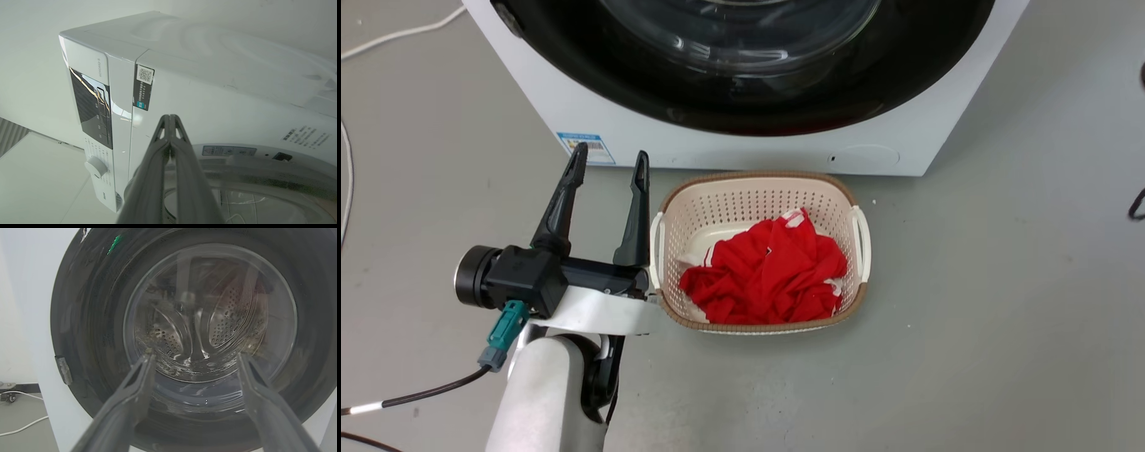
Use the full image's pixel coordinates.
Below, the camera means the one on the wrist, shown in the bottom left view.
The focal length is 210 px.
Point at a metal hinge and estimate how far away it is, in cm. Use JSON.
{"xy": [65, 369], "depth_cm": 31.7}
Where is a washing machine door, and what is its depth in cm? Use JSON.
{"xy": [324, 327], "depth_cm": 35.3}
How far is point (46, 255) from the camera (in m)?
0.288
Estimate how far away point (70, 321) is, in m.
0.299
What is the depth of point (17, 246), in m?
0.277
